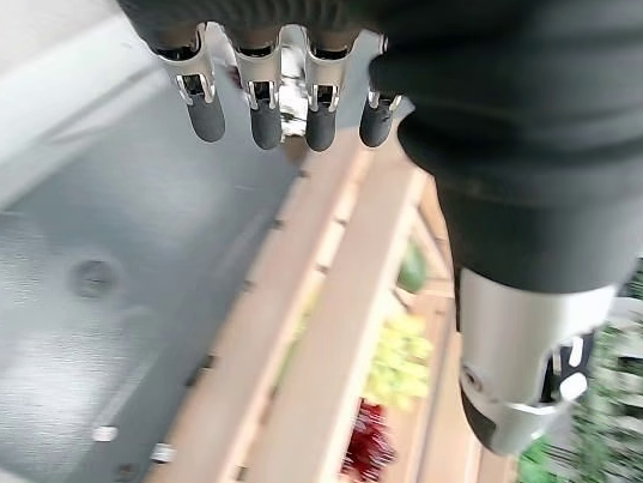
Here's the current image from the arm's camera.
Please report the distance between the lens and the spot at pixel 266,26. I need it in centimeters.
8.0 cm.
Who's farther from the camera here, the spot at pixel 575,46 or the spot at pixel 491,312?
The spot at pixel 491,312.
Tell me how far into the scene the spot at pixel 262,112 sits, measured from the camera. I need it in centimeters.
17.3 cm.
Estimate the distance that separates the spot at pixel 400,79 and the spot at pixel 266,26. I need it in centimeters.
3.6 cm.
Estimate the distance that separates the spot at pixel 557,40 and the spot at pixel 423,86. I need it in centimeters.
1.8 cm.
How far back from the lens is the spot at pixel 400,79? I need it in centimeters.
6.1 cm.
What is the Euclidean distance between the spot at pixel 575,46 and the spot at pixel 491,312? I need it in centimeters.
5.2 cm.
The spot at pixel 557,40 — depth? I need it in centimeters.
4.5 cm.
